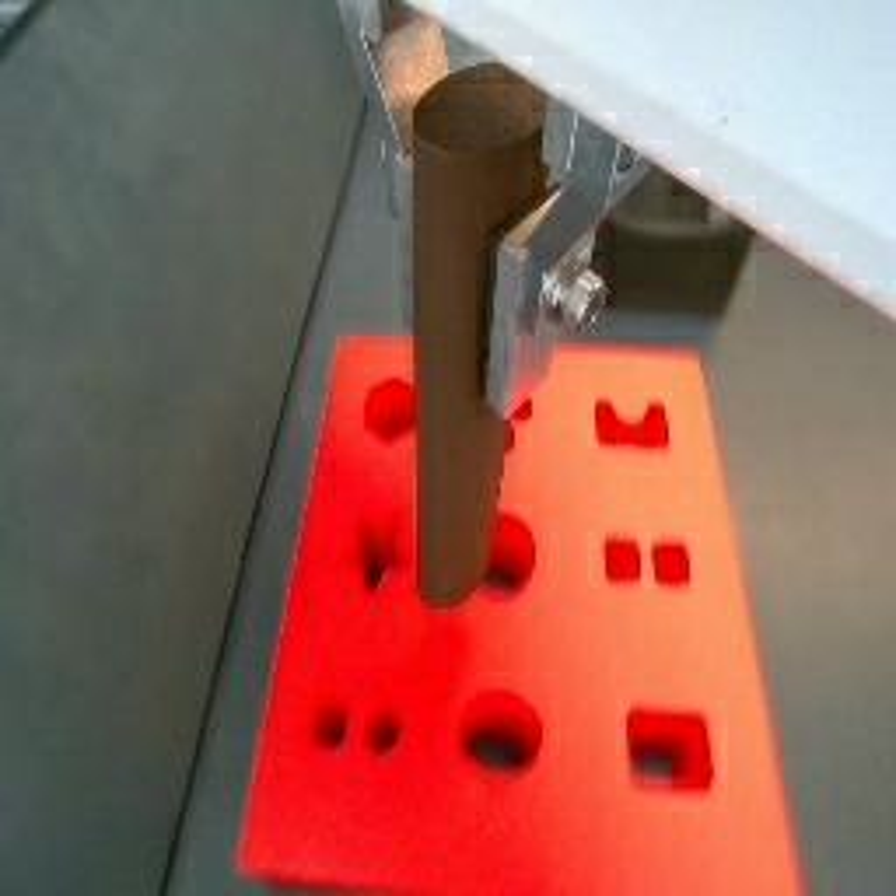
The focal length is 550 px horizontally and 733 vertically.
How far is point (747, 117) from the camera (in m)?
0.069
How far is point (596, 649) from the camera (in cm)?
26.1
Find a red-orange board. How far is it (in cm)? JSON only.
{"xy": [596, 715], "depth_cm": 24.8}
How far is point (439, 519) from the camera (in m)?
0.189
